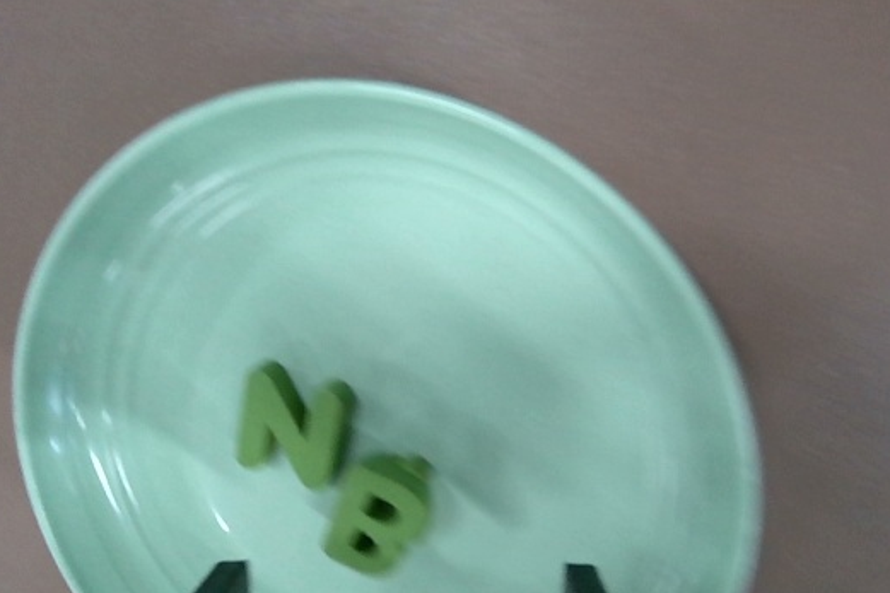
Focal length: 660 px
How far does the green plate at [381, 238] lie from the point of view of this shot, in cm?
Estimated at 17.5 centimeters.
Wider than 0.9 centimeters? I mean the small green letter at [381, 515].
Yes
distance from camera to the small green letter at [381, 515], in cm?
17.9 centimeters from the camera.
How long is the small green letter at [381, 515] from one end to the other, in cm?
Probably 3.3 centimeters.
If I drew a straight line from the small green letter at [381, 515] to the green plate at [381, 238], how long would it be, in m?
They're about 0.074 meters apart.
